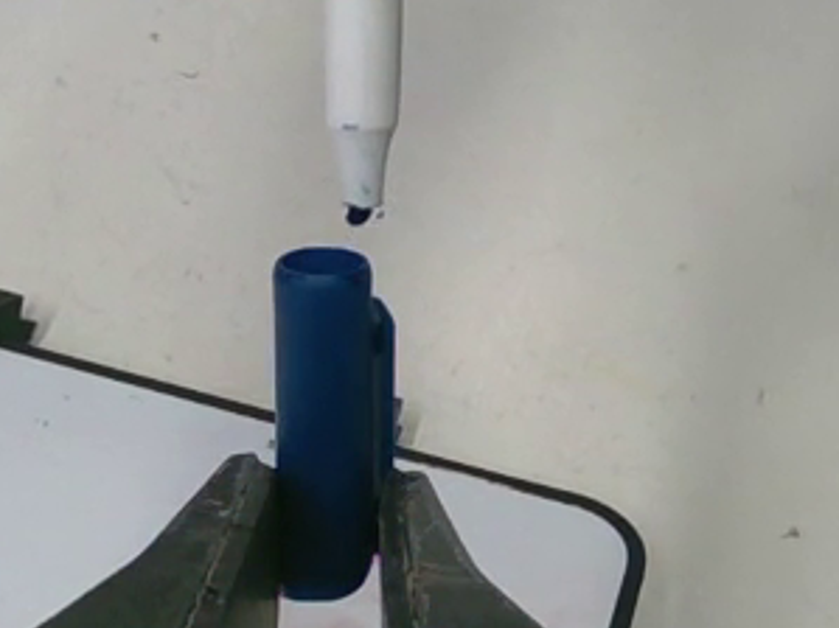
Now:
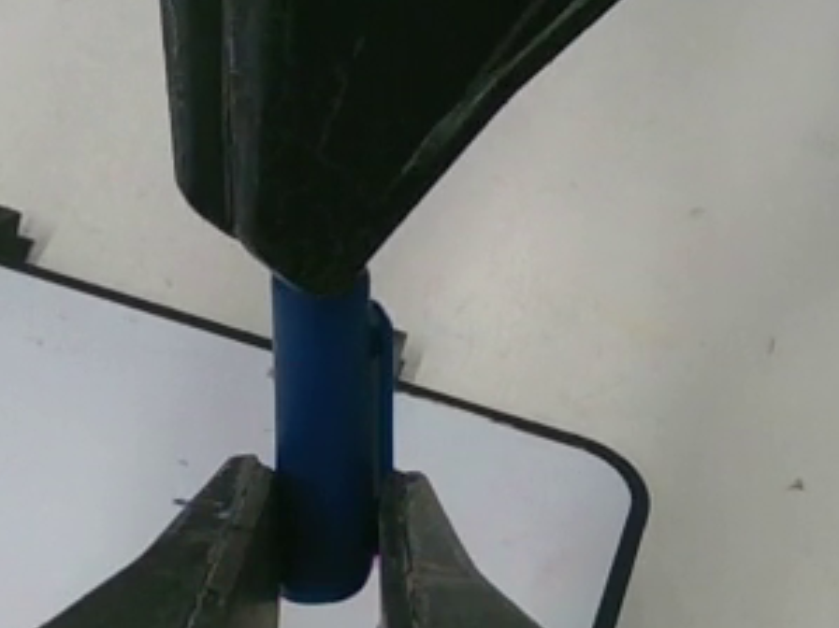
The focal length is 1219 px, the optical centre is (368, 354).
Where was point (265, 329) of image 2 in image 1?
[264, 400]
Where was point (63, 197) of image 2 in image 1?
[63, 279]
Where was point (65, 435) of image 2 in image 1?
[72, 514]
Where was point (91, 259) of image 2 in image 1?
[92, 339]
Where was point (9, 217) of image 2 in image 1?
[11, 300]
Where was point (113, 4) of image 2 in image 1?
[107, 88]
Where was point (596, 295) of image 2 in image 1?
[587, 354]
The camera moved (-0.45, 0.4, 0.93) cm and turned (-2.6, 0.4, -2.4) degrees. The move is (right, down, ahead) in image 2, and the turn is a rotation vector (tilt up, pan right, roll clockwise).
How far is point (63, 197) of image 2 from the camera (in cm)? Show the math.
In image 1: (63, 279)
Lens distortion: small
Corrected for the turn = (63, 279) rotated by (2.6, -0.4, 2.4) degrees = (57, 210)
Parallax in y = 210 - 197 = 13 px
Pixels from centre = 210 - 354 = -144 px
Depth = (focal length * move down - pixels from centre * move ahead) / parallax = (1219 * 0.4 - (-144) * 0.93) / 13 = (487.6 - (-133.92)) / 13 = 621.52 / 13 = 47.8 cm
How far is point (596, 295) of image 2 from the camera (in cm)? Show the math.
In image 1: (587, 354)
Lens distortion: small
Corrected for the turn = (587, 354) rotated by (2.6, -0.4, 2.4) degrees = (579, 308)
Parallax in x = 579 - 596 = -17 px
Pixels from centre = 579 - 368 = 211 px
Depth = (focal length * move right - pixels from centre * move ahead) / parallax = (1219 * (-0.45) - 211 * 0.93) / (-17) = (-548.55 - 196.23) / (-17) = -744.78 / (-17) = 43.8 cm
